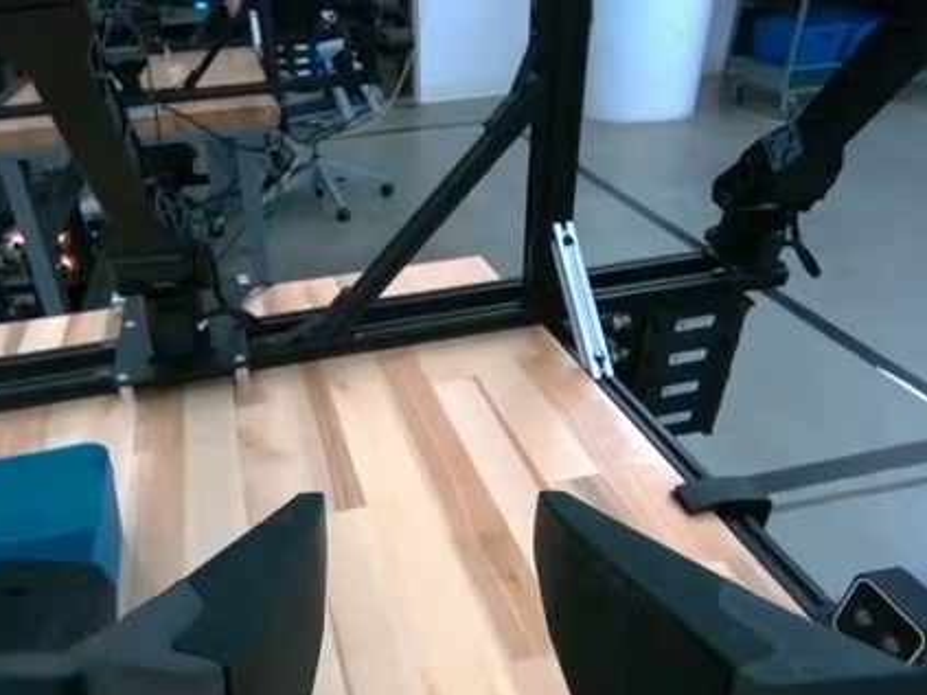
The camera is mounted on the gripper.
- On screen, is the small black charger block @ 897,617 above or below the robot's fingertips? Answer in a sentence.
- The small black charger block @ 897,617 appears below the robot's fingertips in the frame.
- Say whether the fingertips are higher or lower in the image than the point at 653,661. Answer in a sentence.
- The fingertips are higher in the image.
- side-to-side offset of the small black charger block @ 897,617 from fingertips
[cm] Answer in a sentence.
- Measured sideways from the fingers, the position of the small black charger block @ 897,617 is 25.7 cm right.
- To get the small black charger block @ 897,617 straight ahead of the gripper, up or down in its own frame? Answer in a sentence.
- For pointing at the small black charger block @ 897,617, the required vertical shift in the tool frame is down.
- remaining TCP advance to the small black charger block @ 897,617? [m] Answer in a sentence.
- The forward offset of the small black charger block @ 897,617 from the gripper's fingertips along the gripper's axis is 0.204 m.
